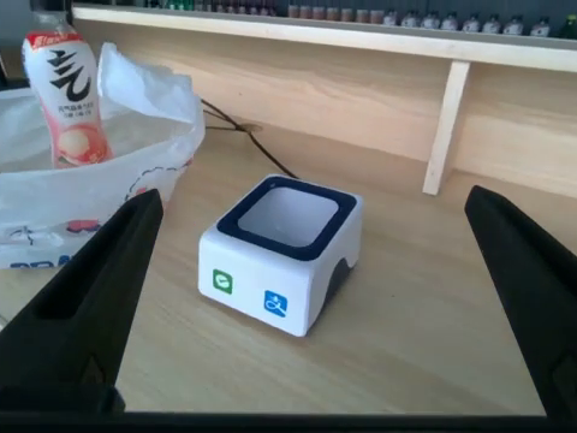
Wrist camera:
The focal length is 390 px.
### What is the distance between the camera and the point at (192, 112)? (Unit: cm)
37.5 cm from the camera.

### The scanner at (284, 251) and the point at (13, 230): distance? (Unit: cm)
Straight line: 22.3 cm.

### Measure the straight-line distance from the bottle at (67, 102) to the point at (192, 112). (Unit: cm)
Best guess: 13.8 cm.

